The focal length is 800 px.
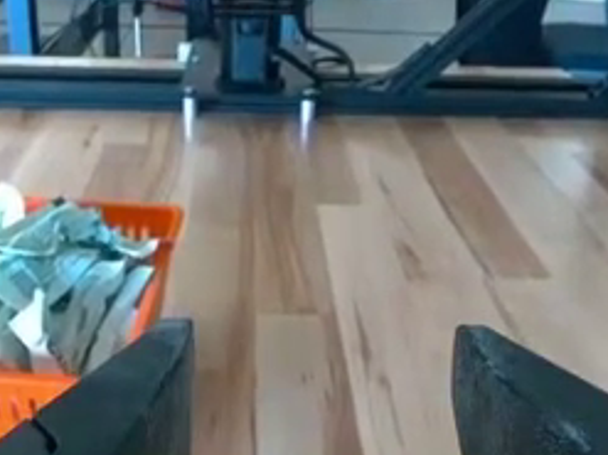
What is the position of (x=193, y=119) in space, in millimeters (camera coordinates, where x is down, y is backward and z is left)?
(-96, -708, 100)

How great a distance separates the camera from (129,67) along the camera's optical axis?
77.3 centimetres

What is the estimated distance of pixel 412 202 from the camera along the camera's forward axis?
568 millimetres

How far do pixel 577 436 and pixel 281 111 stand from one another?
0.675 metres

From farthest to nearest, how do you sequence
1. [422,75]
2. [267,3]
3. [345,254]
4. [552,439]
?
[422,75]
[267,3]
[345,254]
[552,439]

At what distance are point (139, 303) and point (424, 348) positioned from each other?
152 mm

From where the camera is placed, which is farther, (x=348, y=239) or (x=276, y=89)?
(x=276, y=89)

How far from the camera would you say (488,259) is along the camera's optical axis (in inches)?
19.52

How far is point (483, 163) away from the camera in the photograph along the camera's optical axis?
0.646 meters

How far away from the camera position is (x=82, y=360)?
31.1 centimetres

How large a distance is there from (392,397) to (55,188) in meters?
0.308

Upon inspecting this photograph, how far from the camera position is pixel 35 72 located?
2.479ft

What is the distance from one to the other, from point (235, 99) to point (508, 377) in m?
0.658

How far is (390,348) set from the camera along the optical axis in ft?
1.324

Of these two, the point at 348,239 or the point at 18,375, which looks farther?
the point at 348,239

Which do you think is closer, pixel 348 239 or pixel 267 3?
pixel 348 239

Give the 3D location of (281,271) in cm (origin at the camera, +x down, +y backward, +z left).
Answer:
(2.6, -47.0, 1.4)

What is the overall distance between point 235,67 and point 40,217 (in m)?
0.403

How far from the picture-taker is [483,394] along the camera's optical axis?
96 mm

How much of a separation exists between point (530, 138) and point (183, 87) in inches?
12.35

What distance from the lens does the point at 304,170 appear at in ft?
2.008

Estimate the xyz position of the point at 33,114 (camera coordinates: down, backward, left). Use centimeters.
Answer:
(-10.1, -70.0, 24.2)

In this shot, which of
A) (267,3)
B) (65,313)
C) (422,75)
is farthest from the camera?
(422,75)
